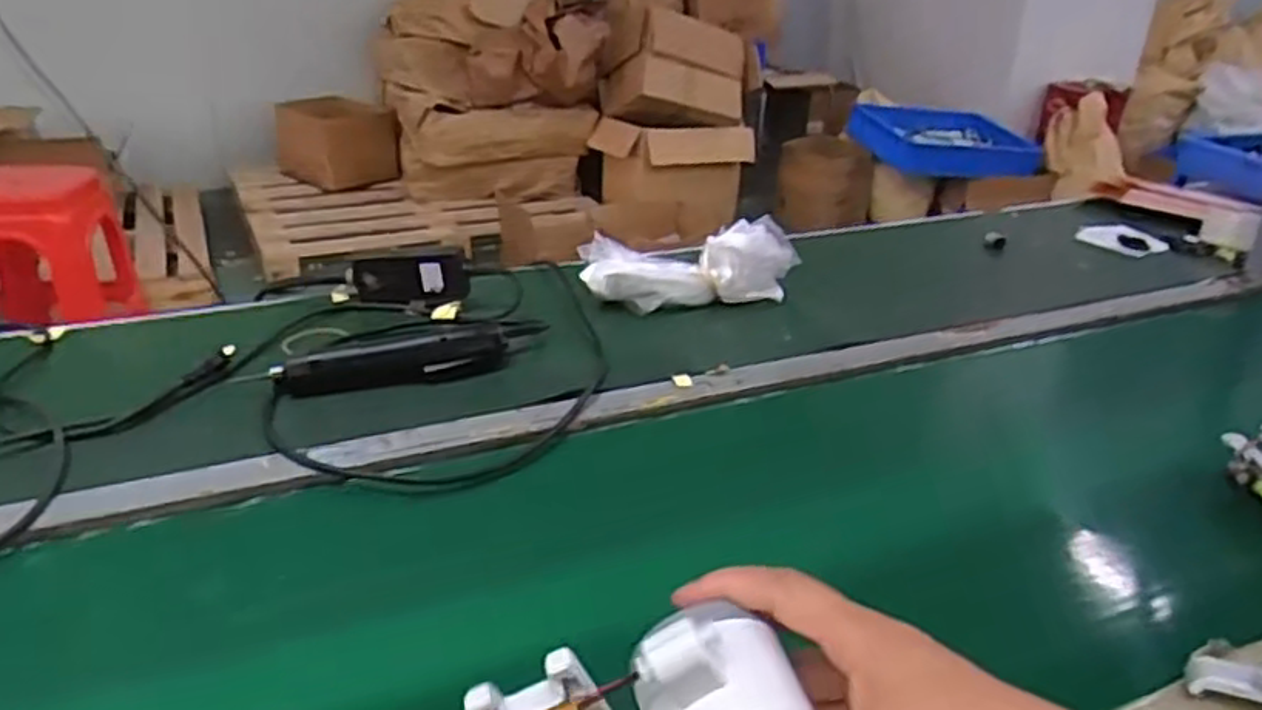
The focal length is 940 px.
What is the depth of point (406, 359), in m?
0.834
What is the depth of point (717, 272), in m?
0.984
